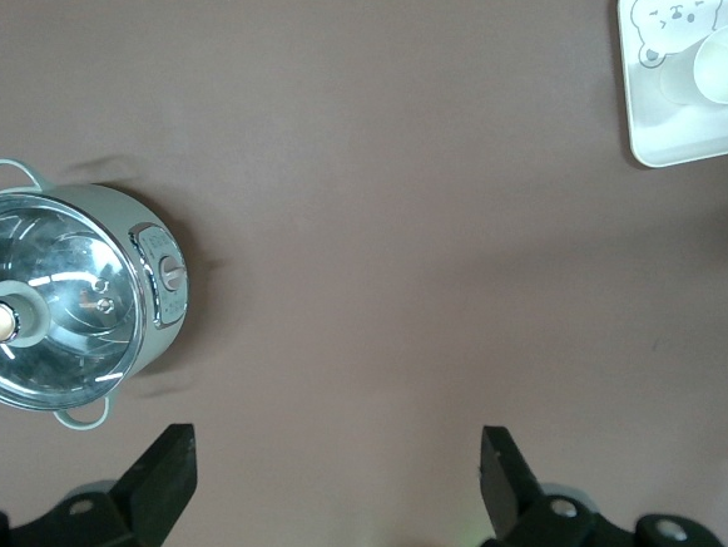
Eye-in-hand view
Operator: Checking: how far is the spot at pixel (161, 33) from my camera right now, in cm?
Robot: roughly 58.3 cm
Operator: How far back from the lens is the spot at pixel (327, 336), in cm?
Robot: roughly 65.5 cm
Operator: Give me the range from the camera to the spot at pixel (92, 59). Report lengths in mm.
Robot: roughly 593 mm
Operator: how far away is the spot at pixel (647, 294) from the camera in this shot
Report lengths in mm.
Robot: roughly 624 mm
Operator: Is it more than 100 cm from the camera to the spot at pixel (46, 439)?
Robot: no
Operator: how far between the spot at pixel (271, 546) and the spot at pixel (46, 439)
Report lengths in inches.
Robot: roughly 14.3 in
